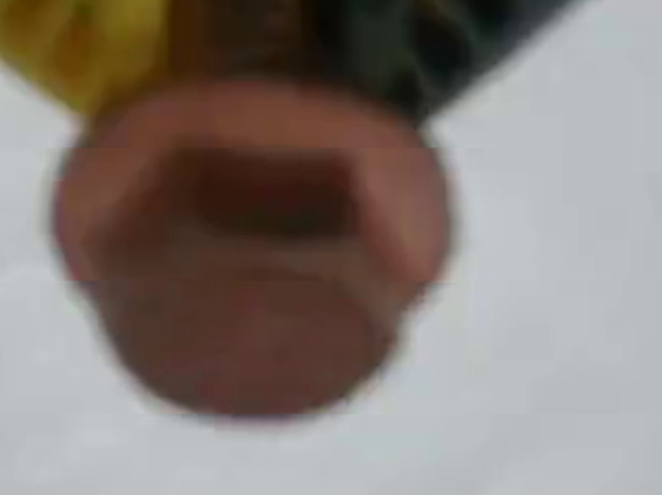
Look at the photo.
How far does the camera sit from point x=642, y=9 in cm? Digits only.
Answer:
24.0
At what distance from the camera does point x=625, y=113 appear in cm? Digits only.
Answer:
24.5
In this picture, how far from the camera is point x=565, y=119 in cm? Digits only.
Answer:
24.9
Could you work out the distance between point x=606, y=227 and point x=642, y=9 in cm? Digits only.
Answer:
5.3
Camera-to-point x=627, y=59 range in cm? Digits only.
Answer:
24.3
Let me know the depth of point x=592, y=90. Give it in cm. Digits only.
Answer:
24.6
